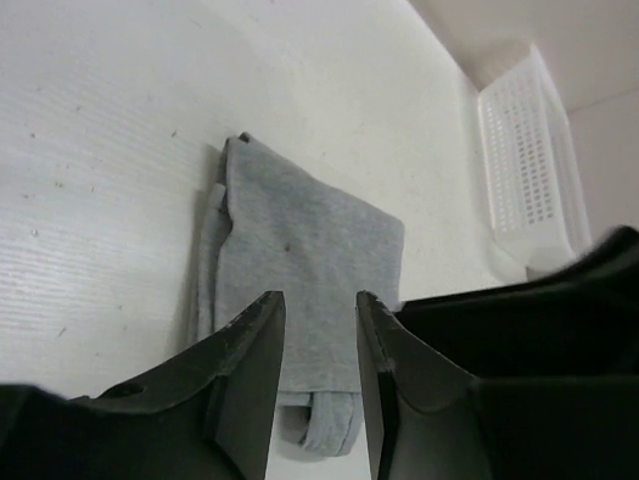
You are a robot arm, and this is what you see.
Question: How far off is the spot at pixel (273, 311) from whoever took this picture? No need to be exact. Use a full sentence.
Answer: In this image, the depth of the spot at pixel (273, 311) is roughly 13 cm.

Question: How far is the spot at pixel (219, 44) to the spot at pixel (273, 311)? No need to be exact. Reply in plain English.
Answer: Straight-line distance, the spot at pixel (219, 44) to the spot at pixel (273, 311): 25 cm.

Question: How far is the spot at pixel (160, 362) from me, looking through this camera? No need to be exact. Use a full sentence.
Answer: Seen from the camera, the spot at pixel (160, 362) lies at a depth of 25 cm.

